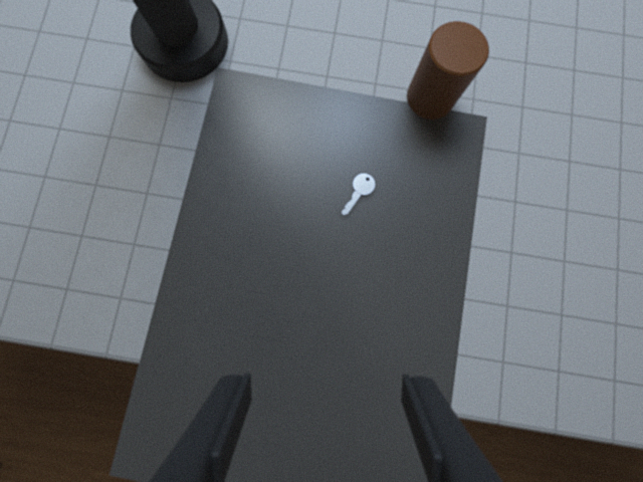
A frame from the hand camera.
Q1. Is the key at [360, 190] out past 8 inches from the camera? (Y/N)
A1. Y

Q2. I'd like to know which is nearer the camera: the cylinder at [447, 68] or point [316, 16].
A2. cylinder at [447, 68]

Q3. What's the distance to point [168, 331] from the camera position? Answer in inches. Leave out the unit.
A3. 11.5

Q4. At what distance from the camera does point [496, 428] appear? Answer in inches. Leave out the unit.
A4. 45.9

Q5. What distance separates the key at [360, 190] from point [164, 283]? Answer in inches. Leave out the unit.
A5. 7.9

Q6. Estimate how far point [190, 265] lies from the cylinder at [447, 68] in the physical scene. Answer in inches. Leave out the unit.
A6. 10.7

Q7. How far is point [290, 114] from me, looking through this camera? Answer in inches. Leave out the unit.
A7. 12.8

